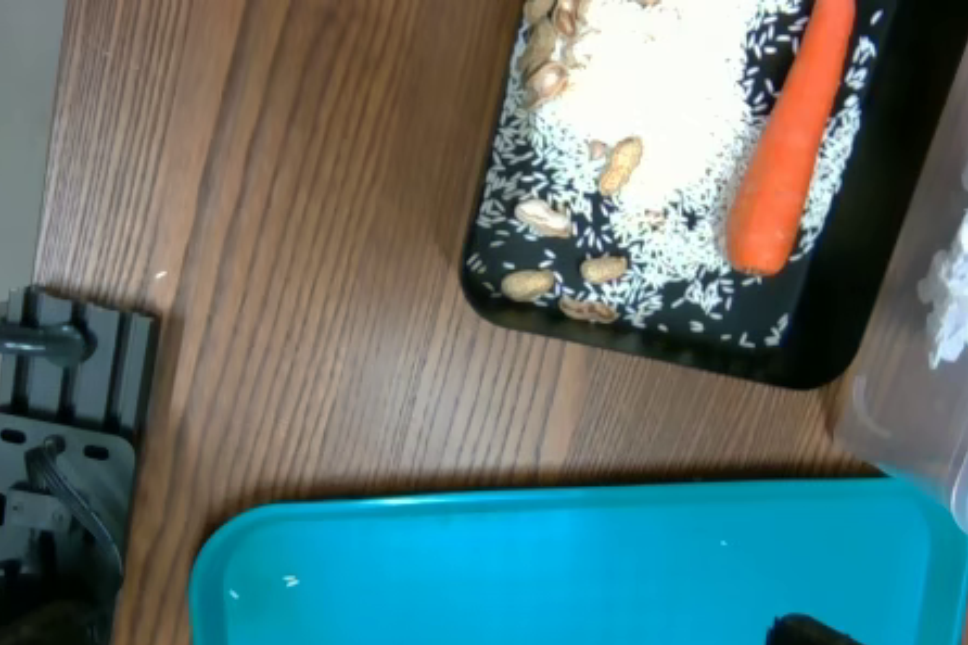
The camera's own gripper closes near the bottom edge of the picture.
* **claw alignment to the orange carrot located at column 767, row 209:** Right: 0.15m / up: 0.01m
* **the teal tray located at column 493, row 637 lateral side relative to the gripper:** Right
* **approach-axis distance from fingertips to the orange carrot located at column 767, row 209:** 0.24m
* **the teal tray located at column 493, row 637 forward distance from tips along the gripper's axis:** 0.21m
